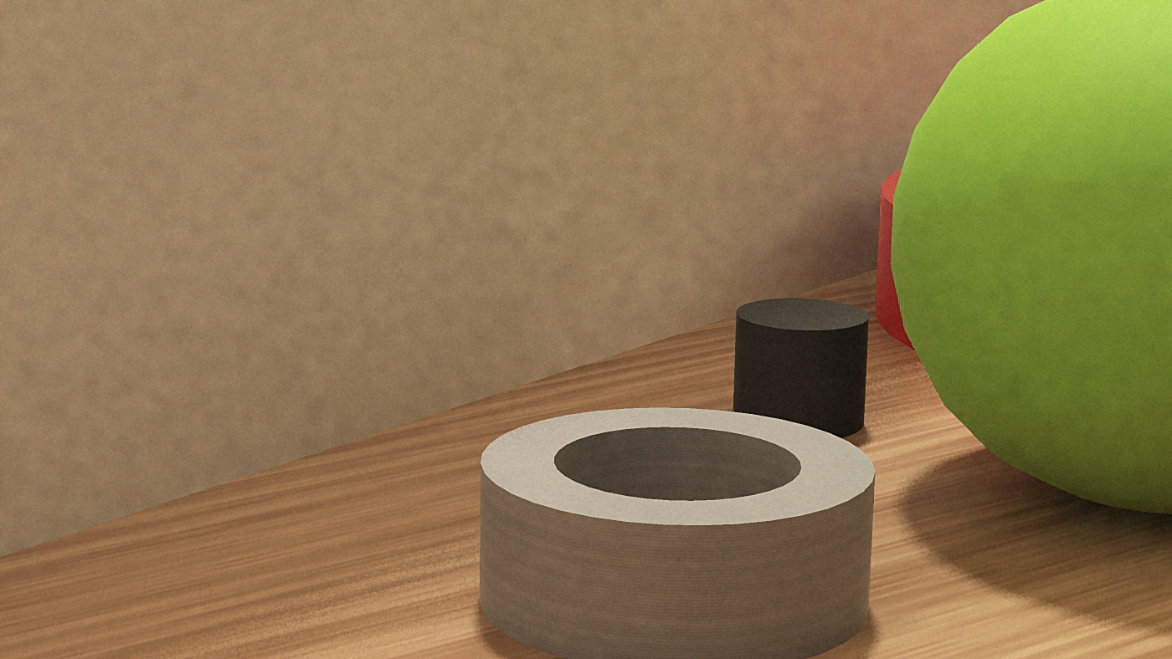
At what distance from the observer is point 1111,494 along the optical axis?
14.50 inches

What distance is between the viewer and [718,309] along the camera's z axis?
489 mm

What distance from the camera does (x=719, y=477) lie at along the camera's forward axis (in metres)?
0.35

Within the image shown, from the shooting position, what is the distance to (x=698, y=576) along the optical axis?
0.32 m

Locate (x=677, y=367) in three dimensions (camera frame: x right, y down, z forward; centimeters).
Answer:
(1.6, 0.7, 45.7)

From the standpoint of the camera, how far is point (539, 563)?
0.32m

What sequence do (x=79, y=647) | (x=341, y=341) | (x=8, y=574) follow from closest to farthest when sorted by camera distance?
(x=79, y=647) → (x=8, y=574) → (x=341, y=341)

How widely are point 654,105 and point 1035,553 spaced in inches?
5.12

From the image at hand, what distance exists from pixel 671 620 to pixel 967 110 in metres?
0.09

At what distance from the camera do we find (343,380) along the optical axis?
16.01 inches

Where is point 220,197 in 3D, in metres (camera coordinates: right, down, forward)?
(-0.053, -0.019, 0.378)

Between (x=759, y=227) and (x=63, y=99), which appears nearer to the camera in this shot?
(x=63, y=99)

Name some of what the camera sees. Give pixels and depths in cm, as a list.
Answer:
- cap [802,363]: 41.2 cm

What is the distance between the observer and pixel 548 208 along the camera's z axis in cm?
44.2

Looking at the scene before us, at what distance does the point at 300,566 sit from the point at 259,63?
76 millimetres

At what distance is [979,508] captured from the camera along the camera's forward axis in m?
0.38

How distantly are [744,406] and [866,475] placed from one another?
85mm

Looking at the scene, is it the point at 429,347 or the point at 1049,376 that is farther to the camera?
the point at 429,347
